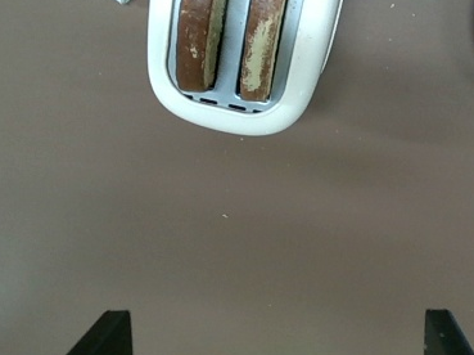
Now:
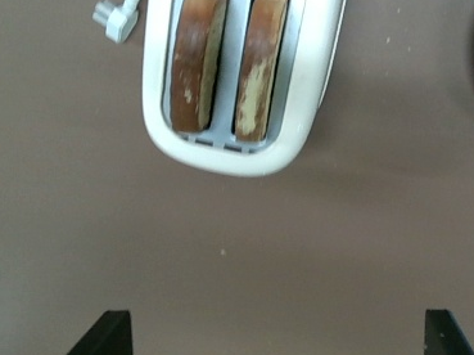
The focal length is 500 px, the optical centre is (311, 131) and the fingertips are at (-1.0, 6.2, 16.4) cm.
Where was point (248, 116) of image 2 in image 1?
[253, 73]
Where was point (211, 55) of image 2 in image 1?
[217, 12]
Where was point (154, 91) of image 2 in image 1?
[159, 50]
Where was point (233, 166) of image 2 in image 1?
[237, 125]
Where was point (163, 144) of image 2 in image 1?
[168, 102]
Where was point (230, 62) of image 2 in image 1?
[235, 20]
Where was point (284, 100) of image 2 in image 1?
[289, 60]
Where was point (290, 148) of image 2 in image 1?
[294, 107]
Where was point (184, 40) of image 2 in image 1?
out of view
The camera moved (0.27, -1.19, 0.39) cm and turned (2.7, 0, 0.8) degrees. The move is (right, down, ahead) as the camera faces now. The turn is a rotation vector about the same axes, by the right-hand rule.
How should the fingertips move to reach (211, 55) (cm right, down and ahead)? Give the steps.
Match in image 1: (217, 12)
Lens distortion: small
Corrected for the turn = (217, 12) rotated by (-2.7, 0, -0.8) degrees = (216, 38)
Disparity in y = 38 − 55 = -17 px
Pixels from centre = 38 − 131 = -93 px
Depth = (focal length × move down − pixels from centre × move ahead) / disparity = (500 × (-1.19) − (-93) × 0.39) / (-17) = (-595 − (-36.27)) / (-17) = -558.73 / (-17) = 32.9 cm
Right of the camera = (x − centre x) × depth / focal length = (211 − 311) × 32.9 / 500 = -6.6 cm
Down from the camera = (y − centre y) × depth / focal length = (55 − 131) × 32.9 / 500 = -5.0 cm
Offset = (right, down, depth) − fingertips = (-6.6, -5.0, 32.9) − (-1.0, 6.2, 16.4) = (-5.6, -11.2, 16.5) cm
Between the fingers? no
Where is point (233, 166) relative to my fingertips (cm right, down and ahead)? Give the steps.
Match in image 1: (237, 125)
Lens distortion: small
Corrected for the turn = (237, 125) rotated by (-2.7, 0, -0.8) degrees = (237, 150)
Disparity in y = 150 − 166 = -16 px
Pixels from centre = 150 − 131 = 19 px
Depth = (focal length × move down − pixels from centre × move ahead) / disparity = (500 × (-1.19) − 19 × 0.39) / (-16) = (-595 − 7.41) / (-16) = -602.41 / (-16) = 37.7 cm
Right of the camera = (x − centre x) × depth / focal length = (233 − 311) × 37.7 / 500 = -5.9 cm
Down from the camera = (y − centre y) × depth / focal length = (166 − 131) × 37.7 / 500 = 2.6 cm
Offset = (right, down, depth) − fingertips = (-5.9, 2.6, 37.7) − (-1.0, 6.2, 16.4) = (-4.9, -3.6, 21.3) cm
Between the fingers? no
